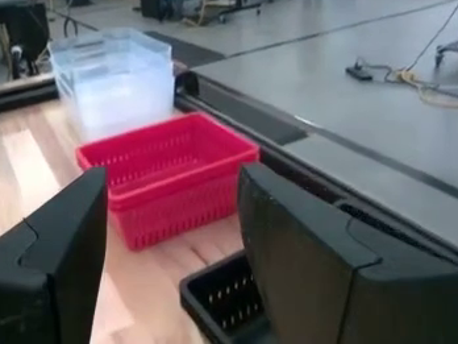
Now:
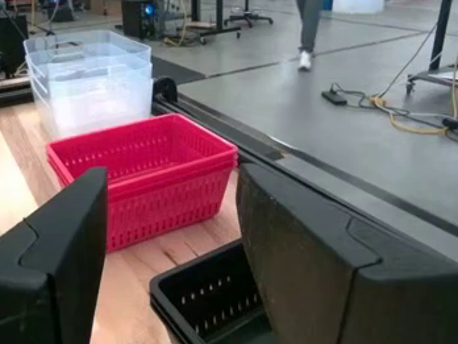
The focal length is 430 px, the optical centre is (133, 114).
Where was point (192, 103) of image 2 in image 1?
[214, 84]
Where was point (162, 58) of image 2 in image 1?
[181, 39]
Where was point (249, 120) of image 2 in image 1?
[272, 99]
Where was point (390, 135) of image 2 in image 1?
[418, 109]
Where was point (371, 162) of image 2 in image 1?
[399, 138]
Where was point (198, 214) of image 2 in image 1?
[222, 211]
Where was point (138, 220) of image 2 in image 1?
[166, 220]
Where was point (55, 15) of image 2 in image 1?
[73, 0]
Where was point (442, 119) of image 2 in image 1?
out of view
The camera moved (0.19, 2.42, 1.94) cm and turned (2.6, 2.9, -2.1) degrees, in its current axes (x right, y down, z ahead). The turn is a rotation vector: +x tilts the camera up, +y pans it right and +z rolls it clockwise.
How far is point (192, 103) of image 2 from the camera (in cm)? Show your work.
Match in image 1: (214, 84)
Lens distortion: small
Corrected for the turn = (214, 84) rotated by (-2.6, -2.9, 2.1) degrees = (192, 106)
Shift in y = 106 - 103 = 3 px, too small to triangulate
Estimated depth ≈ 329.9 cm
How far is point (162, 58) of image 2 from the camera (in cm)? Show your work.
Match in image 1: (181, 39)
Lens distortion: small
Corrected for the turn = (181, 39) rotated by (-2.6, -2.9, 2.1) degrees = (161, 61)
Shift in y = 61 - 58 = 3 px, too small to triangulate
Estimated depth ≈ 462.7 cm
